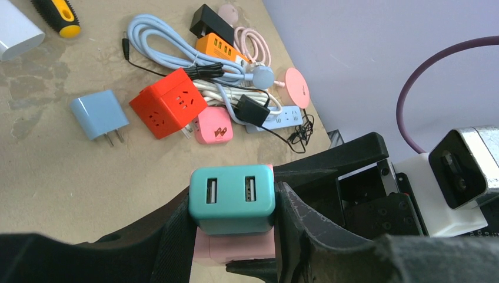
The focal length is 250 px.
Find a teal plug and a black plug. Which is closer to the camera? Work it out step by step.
Teal plug: pixel (231, 191), depth ≈ 11.6 cm
Black plug: pixel (252, 113), depth ≈ 41.1 cm
Compare the depths: 11.6 < 41.1
Answer: teal plug
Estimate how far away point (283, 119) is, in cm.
51.8
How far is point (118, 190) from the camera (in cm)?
28.1
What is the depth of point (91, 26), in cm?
29.8
